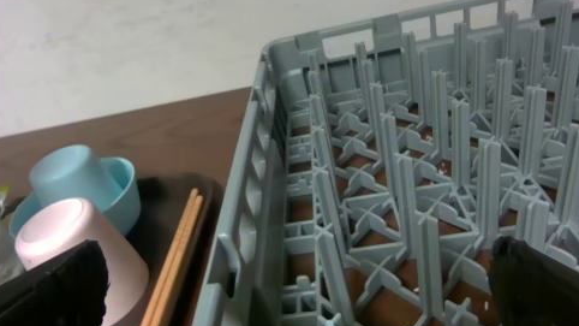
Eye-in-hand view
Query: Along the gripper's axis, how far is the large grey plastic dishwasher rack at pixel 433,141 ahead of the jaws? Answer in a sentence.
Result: In the pointing direction, the distance still to close between the jaws and the large grey plastic dishwasher rack at pixel 433,141 is 26.9 cm.
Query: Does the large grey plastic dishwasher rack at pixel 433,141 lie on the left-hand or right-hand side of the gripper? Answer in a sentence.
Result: To line up with the large grey plastic dishwasher rack at pixel 433,141, the gripper must shift right.
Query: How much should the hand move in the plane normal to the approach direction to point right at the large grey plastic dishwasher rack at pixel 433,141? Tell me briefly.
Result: You'd move 13.7 cm right and 9.4 cm down.
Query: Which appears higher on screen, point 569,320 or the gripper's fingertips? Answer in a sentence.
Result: The gripper's fingertips are higher in the image.
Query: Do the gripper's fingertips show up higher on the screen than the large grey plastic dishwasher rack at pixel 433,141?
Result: No.
